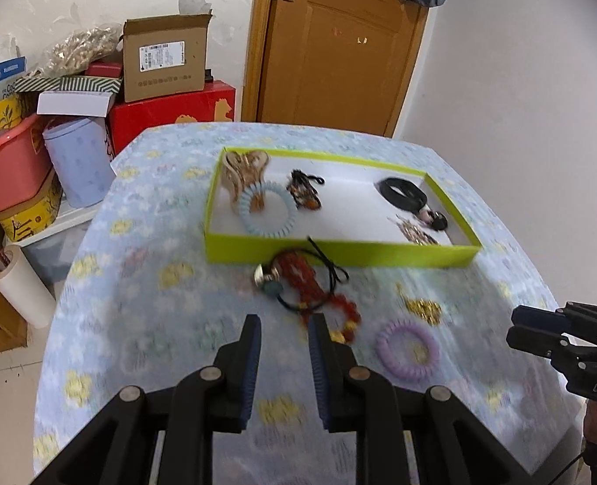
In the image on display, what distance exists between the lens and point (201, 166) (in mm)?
317

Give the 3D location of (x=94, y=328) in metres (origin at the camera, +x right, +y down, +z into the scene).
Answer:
(-0.146, 0.061, 0.146)

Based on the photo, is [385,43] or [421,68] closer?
[385,43]

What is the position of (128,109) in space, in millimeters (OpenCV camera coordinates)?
(-465, -378, 572)

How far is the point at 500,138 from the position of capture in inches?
36.02

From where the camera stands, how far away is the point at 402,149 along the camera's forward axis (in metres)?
0.488

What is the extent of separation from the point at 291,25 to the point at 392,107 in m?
0.761

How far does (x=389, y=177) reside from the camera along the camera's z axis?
1.130 feet

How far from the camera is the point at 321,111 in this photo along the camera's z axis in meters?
1.097

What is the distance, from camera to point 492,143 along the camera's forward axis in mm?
961

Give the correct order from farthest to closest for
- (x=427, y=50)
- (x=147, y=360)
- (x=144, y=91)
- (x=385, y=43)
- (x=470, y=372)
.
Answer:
(x=427, y=50), (x=385, y=43), (x=144, y=91), (x=470, y=372), (x=147, y=360)

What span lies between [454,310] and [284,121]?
1021mm

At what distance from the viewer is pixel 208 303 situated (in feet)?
0.604

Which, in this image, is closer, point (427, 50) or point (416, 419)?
point (416, 419)

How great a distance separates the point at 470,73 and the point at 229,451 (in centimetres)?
153.5

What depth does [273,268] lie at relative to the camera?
199 mm

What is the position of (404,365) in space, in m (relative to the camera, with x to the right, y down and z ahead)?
(0.079, 0.089, 0.171)

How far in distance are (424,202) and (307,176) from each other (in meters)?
0.153

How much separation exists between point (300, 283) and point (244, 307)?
45 mm

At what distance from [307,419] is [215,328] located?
8.6 cm

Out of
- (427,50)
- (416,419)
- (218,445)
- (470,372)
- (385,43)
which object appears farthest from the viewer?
(427,50)

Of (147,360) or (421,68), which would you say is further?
(421,68)

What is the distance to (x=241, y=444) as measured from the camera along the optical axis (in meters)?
0.119
